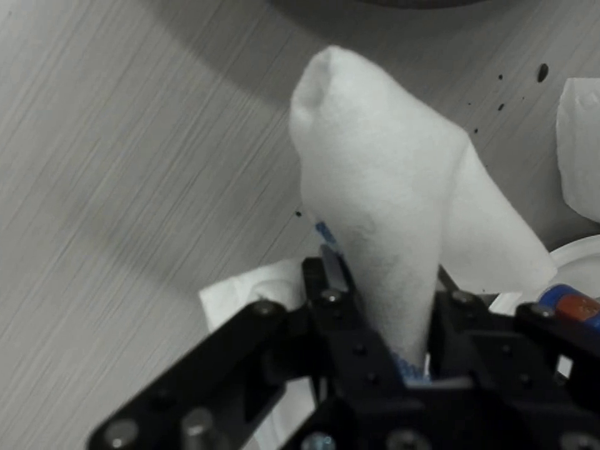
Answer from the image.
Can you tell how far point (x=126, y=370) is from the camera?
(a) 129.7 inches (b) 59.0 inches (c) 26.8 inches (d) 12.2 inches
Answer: (d) 12.2 inches
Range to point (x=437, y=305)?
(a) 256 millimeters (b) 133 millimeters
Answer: (b) 133 millimeters
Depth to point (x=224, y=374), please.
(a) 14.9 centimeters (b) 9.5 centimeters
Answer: (b) 9.5 centimeters
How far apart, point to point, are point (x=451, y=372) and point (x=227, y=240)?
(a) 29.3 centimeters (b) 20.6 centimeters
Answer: (b) 20.6 centimeters
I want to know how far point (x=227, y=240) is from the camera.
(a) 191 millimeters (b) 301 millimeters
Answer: (b) 301 millimeters
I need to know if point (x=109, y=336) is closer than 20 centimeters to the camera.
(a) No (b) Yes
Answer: (a) No
